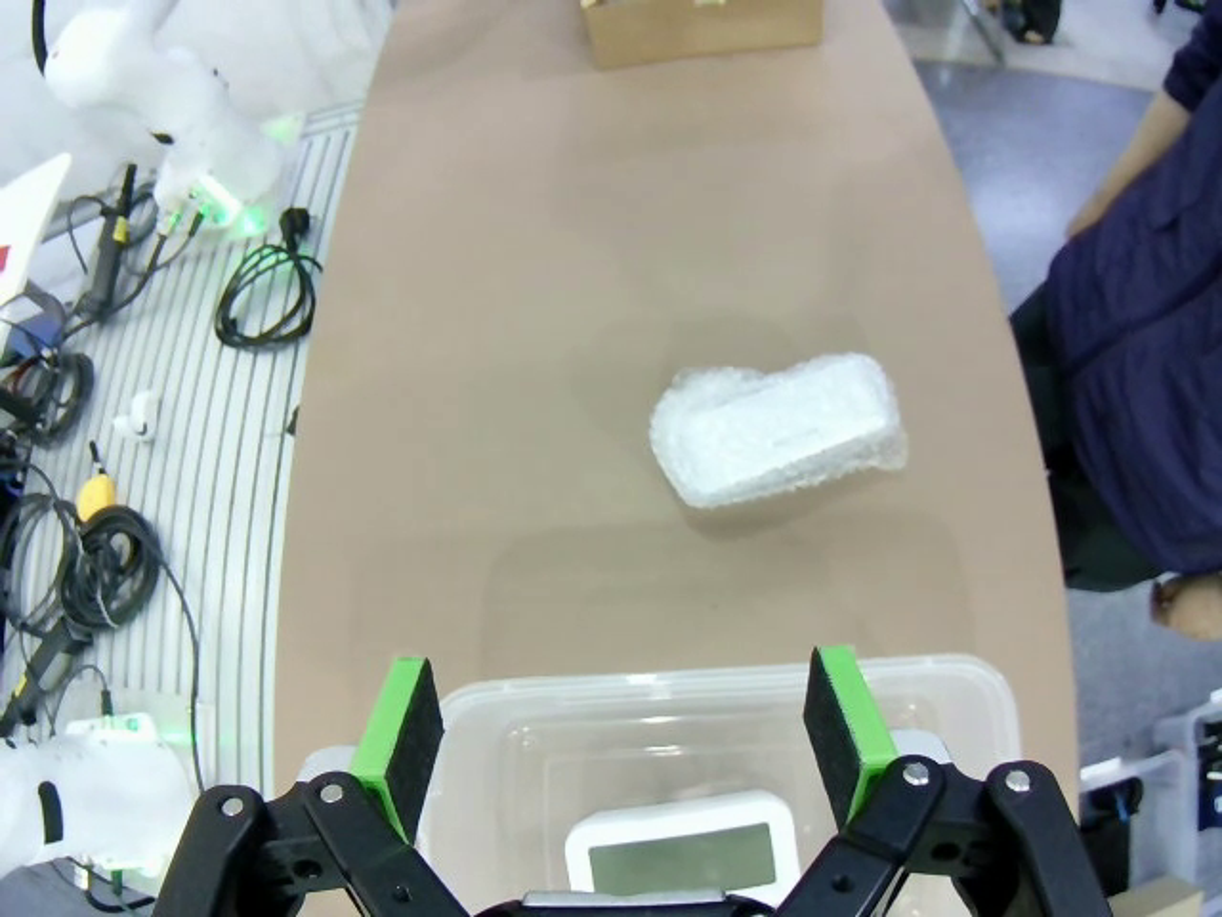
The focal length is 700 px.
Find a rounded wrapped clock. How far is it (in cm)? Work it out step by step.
Location: (781, 430)
Edge pixels: (651, 449), (895, 403)
Apparent size = sqrt((895 - 651)**2 + (449 - 403)**2) = 248 px
Actual size ~ 15.7 cm
Distance = focal length * actual size / apparent size = 700 * 15.7 / 248 = 44.3 cm
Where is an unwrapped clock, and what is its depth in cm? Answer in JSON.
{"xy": [682, 849], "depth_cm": 36.9}
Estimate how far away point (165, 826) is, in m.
0.542
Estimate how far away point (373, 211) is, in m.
0.618
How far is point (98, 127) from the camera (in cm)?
165.2
